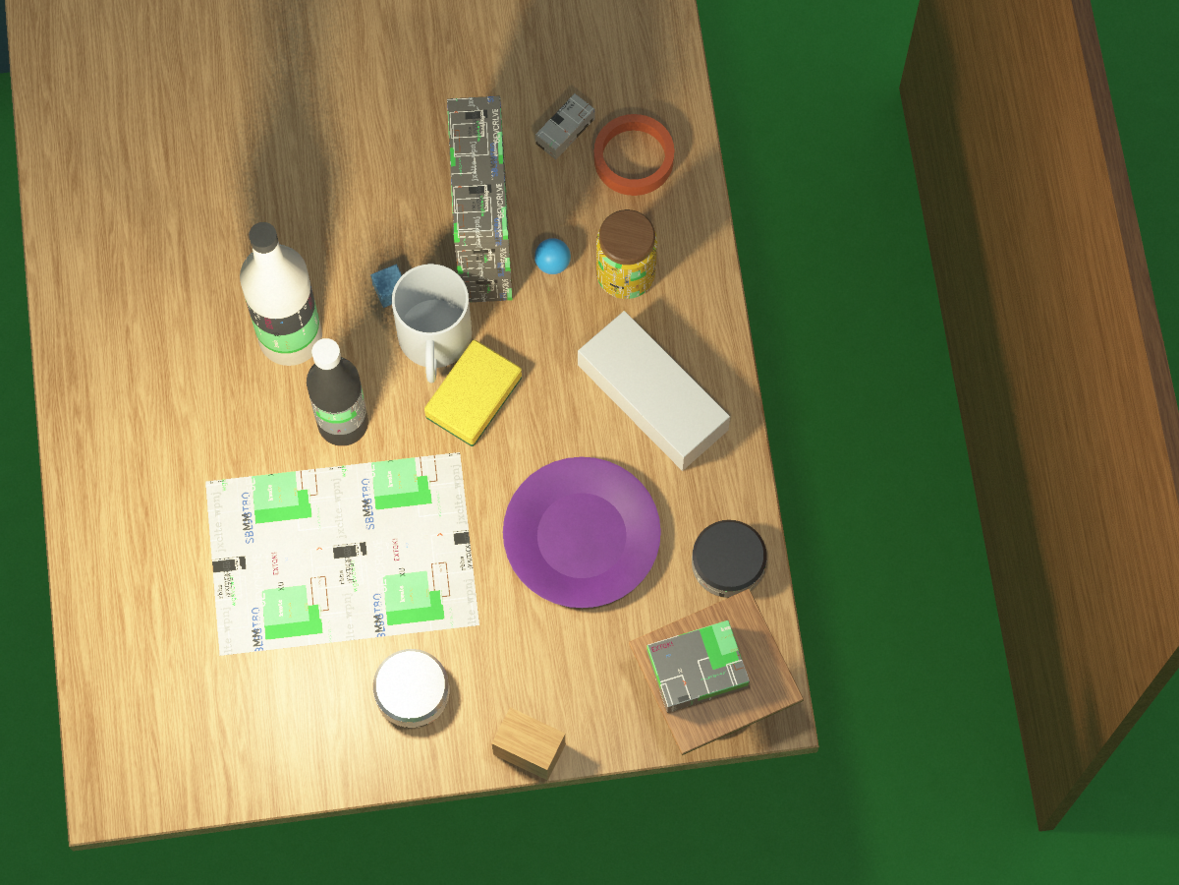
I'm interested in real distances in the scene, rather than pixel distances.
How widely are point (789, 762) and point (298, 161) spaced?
42.75 inches

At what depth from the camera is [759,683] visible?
10.222 ft

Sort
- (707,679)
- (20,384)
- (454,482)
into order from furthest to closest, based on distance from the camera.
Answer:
(20,384), (454,482), (707,679)

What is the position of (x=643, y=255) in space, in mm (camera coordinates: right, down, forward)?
(62, -215, 3283)

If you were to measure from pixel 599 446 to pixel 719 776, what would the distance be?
0.727 m

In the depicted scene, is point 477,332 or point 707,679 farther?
point 477,332

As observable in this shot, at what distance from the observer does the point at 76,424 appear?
333.8 centimetres

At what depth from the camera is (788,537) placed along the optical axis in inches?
157.06

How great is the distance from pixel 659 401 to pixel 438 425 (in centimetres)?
26.1

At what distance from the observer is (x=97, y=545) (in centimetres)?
329.0

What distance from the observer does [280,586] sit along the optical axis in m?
3.274

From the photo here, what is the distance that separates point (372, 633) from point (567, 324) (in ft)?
1.436

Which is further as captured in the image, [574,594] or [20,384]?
[20,384]

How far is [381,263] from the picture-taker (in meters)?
3.405

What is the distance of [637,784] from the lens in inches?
152.54

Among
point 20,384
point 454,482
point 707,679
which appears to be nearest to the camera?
point 707,679

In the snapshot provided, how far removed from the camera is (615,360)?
3.312 m

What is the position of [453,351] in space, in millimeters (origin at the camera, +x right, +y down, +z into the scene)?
(-159, -106, 3331)

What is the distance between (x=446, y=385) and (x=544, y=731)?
43.3 centimetres

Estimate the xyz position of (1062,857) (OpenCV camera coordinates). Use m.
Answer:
(0.637, 0.559, 3.842)

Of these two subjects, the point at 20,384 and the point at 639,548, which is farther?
the point at 20,384

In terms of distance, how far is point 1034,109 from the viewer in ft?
10.854

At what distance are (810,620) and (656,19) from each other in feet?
2.989
